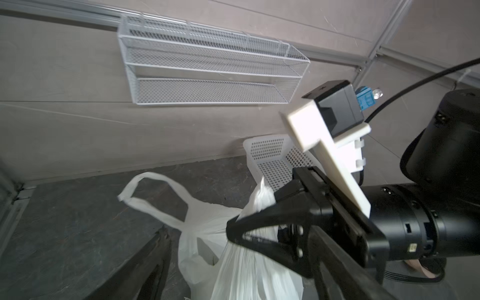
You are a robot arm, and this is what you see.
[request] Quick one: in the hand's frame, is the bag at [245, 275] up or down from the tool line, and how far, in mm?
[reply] The gripper's vertical error to the bag at [245, 275], expressed in its own frame, is 73 millimeters down.
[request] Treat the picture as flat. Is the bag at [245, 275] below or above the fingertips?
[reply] The bag at [245, 275] appears below the fingertips in the picture.
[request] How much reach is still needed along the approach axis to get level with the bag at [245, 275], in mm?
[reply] Ignoring sideways offset, the bag at [245, 275] is ahead of the fingertips along the approach axis by 19 millimeters.
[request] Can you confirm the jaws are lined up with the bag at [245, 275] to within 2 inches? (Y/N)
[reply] N
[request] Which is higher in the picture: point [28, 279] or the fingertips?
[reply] The fingertips are higher in the picture.
